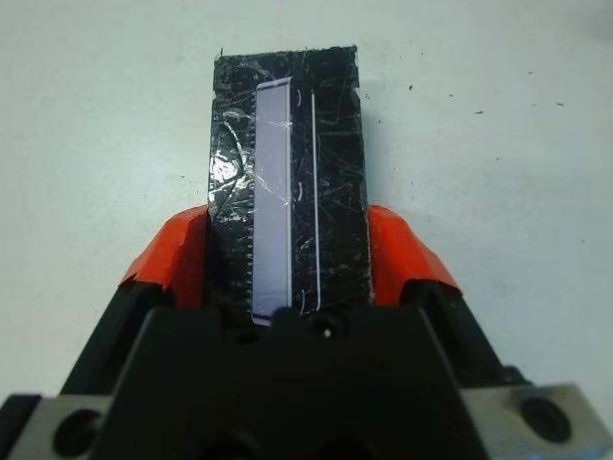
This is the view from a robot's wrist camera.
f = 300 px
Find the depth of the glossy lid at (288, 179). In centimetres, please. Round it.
Around 12 centimetres
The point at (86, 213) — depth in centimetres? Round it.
Around 16 centimetres
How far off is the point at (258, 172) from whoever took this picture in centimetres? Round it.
Around 12 centimetres
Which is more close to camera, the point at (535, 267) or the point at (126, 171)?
The point at (535, 267)
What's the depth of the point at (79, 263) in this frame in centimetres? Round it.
Around 15 centimetres
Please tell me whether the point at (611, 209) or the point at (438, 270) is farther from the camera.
The point at (611, 209)
